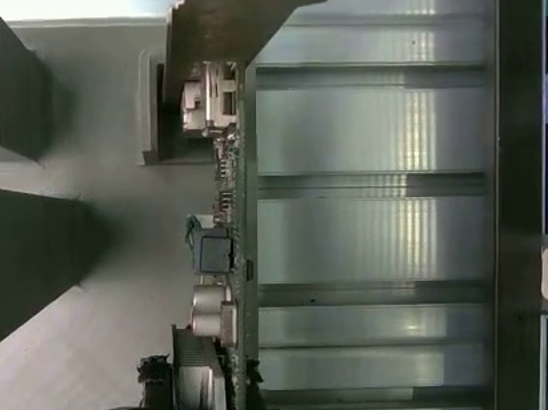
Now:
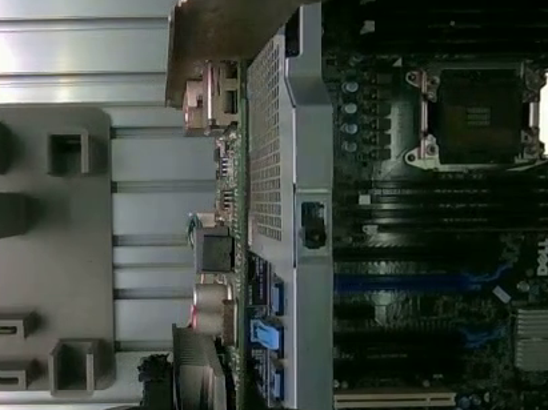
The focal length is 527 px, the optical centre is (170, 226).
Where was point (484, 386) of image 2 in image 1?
out of view
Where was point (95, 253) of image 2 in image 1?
hidden
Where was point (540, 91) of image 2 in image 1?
out of view
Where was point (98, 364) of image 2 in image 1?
out of view
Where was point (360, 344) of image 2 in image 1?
out of view
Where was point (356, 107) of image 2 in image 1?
out of view
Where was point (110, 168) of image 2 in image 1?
[251, 150]
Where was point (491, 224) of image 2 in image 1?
out of view
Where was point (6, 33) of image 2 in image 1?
out of view
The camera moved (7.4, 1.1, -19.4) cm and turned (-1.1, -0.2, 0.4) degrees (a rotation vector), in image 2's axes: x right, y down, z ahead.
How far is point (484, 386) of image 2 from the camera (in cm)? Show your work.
In image 1: out of view, so can't triangulate
Estimated depth ~ 37.7 cm
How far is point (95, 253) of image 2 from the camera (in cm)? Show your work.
In image 1: hidden, so can't triangulate
Estimated depth ~ 38.5 cm
